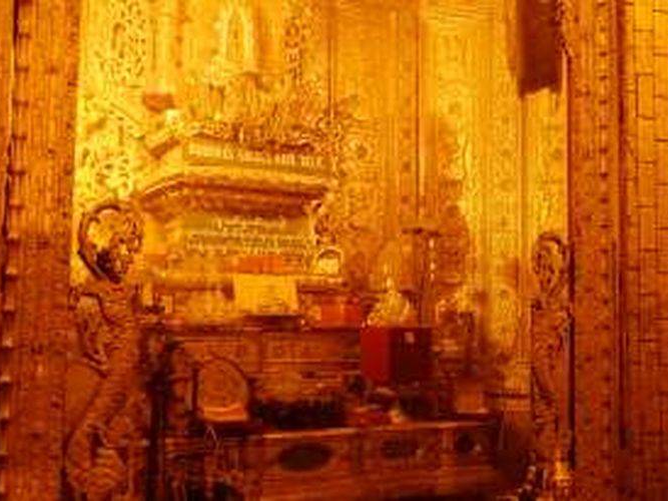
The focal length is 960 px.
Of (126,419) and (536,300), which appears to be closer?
(126,419)

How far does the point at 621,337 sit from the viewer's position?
4601 millimetres

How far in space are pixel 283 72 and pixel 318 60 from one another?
0.39 m

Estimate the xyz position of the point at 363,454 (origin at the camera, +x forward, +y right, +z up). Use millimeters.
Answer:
(6533, 199, -1392)

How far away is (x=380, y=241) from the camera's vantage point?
895 cm

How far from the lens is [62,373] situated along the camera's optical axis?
346cm

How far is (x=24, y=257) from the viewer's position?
11.1 ft

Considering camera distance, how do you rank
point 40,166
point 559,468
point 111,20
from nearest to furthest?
point 40,166, point 559,468, point 111,20

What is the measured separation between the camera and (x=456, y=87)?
914 cm

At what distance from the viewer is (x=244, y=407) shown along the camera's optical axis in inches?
251

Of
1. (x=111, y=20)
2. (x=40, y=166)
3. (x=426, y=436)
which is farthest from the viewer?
(x=111, y=20)

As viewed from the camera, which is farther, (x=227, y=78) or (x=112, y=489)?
(x=227, y=78)

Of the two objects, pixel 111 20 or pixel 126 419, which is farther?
pixel 111 20

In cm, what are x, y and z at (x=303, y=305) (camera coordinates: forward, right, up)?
(809, -25, -46)

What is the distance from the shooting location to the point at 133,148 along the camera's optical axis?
8.30m

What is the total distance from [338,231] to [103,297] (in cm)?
524

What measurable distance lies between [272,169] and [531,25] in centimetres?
300

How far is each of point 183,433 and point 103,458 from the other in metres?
2.42

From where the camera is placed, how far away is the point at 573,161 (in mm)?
4689

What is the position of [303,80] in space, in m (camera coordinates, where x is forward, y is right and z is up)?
(8.90, -0.28, 1.58)

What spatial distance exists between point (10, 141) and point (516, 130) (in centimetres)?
568

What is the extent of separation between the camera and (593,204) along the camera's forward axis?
4.62m

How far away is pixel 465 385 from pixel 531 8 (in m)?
3.17
